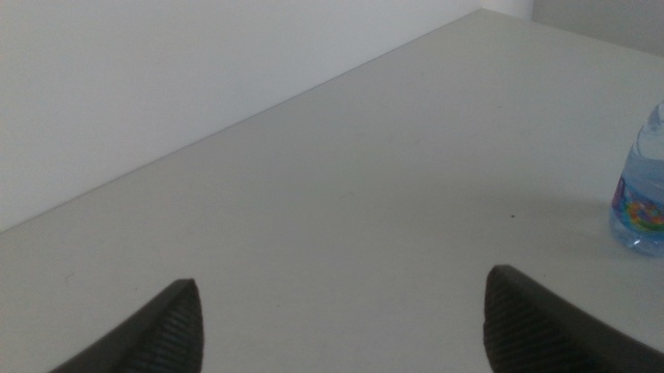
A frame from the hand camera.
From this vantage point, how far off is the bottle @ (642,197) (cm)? Looks like 34.3 cm.
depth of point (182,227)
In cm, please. It's 47.3 cm away.
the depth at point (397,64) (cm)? 69.0 cm.
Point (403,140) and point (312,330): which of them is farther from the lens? The more distant is point (403,140).
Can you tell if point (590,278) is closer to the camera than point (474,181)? yes
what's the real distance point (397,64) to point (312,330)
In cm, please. approx 45.1 cm
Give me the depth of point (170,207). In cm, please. Estimated at 50.0 cm.
